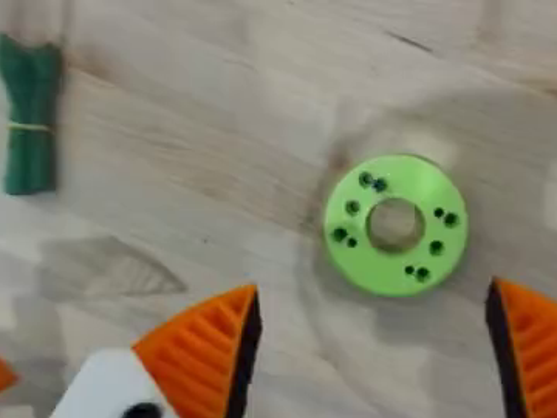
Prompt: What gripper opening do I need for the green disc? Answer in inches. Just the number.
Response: 3.5

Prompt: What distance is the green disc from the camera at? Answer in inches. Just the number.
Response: 14.5

